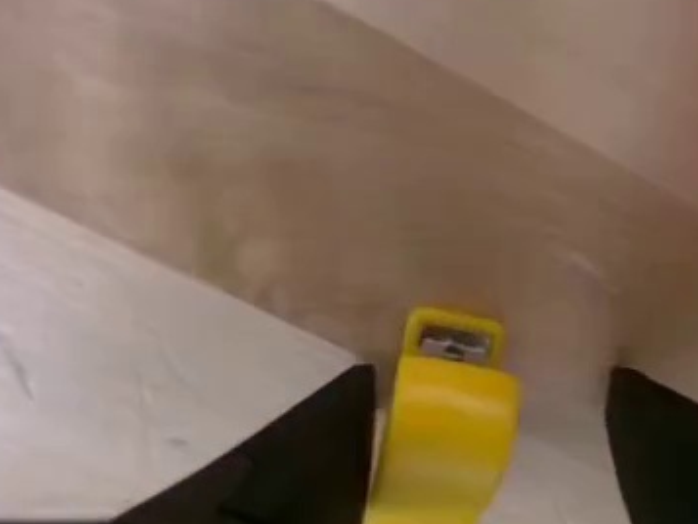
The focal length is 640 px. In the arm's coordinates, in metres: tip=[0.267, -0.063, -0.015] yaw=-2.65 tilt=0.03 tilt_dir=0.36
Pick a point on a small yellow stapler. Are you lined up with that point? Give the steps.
Small yellow stapler: at (442, 425)
Spot straight below the gripper: (499, 399)
Gap right in the image ≈ -0.010 m
Gap up in the image ≈ 0.007 m (measured in the arm's xy plane; from this camera angle, the point appears below the landing spot)
Image right, in the arm's axes = (cos(yaw), sin(yaw)) = (cos(-2.65), sin(-2.65)) = (-0.882, -0.472)
Image up, in the arm's axes = (-sin(yaw), cos(yaw)) = (0.472, -0.882)
Move = gap right × image right + gap up × image up = -0.010 × (-0.882, -0.472) + 0.007 × (0.472, -0.882) = (0.012, -0.001) m
New position = tip + move = (0.267, -0.063) + (0.012, -0.001) = (0.279, -0.064) m
Length of the move = √(0.012² + (-0.001)²) = 0.012 m
Lined up (within 0.02 m)? 0.012 < 0.02, so yes
